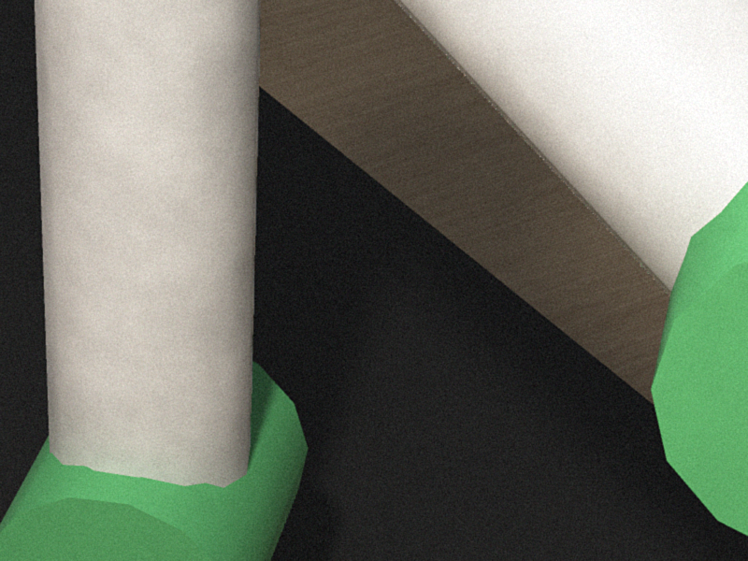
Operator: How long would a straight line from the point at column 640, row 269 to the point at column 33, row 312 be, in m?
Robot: ~1.25 m.
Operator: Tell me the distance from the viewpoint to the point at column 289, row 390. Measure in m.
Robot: ~1.28 m.
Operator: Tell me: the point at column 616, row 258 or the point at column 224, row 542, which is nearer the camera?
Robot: The point at column 224, row 542.
